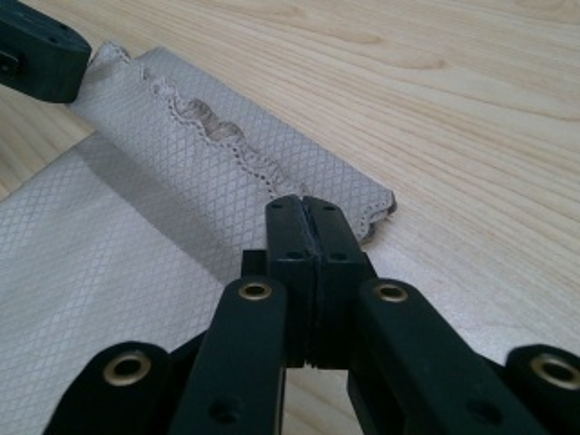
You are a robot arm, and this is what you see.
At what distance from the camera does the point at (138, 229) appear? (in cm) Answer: 15.0 cm.
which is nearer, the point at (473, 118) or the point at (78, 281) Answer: The point at (78, 281).
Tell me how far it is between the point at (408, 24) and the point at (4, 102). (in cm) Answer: 21.0 cm.
